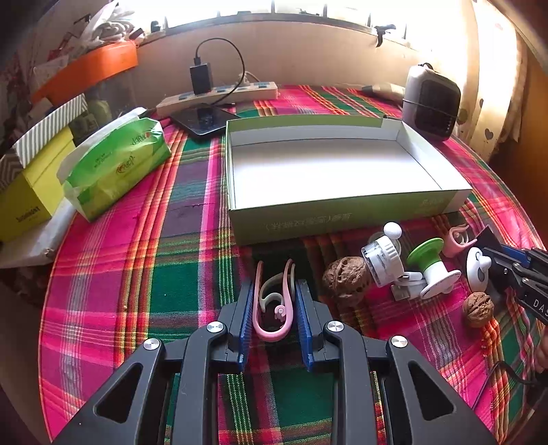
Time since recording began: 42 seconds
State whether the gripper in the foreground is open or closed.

Partly open

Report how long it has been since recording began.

It has been 42 seconds since recording began.

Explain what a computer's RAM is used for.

RAM temporarily holds the data and programs a computer is currently using so the processor can reach them quickly.

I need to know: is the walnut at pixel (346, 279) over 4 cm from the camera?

yes

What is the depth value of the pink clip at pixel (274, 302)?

The z-distance from the camera to the pink clip at pixel (274, 302) is 11.5 cm.

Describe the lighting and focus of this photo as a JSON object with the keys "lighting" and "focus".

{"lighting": "bright light from the back, darker near the bottom", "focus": "mostly sharp"}

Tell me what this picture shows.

A dark gripper reaches over a table covered with a plaid cloth, with a pink clip-like item, walnuts, small toy-like objects and a shallow white-lined box on it.

